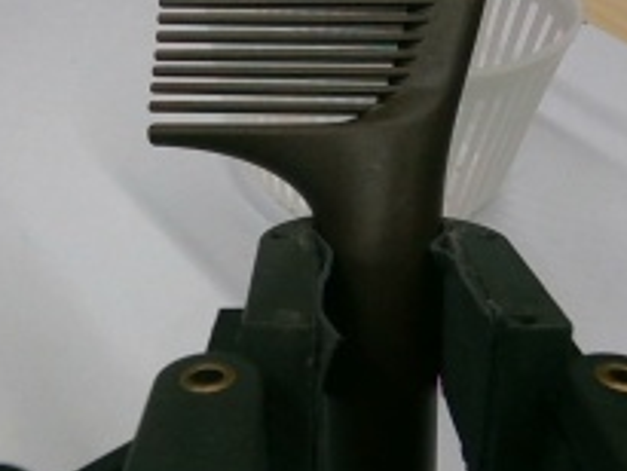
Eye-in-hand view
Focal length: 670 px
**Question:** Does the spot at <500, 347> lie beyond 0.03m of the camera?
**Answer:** yes

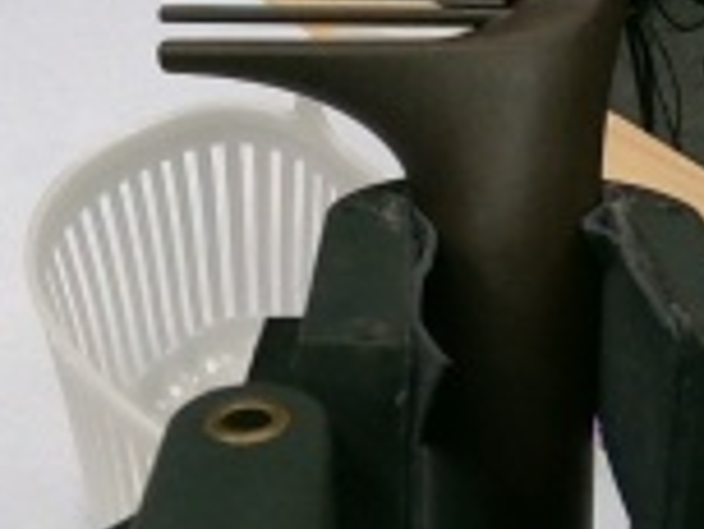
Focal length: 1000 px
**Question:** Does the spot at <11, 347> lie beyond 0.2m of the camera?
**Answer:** yes

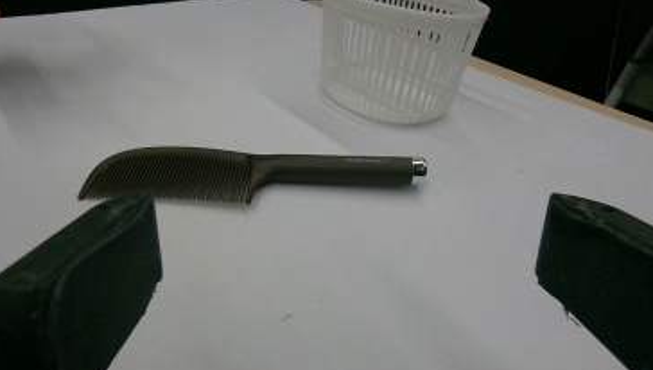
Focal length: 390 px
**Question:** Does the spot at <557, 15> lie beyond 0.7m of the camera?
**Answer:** yes

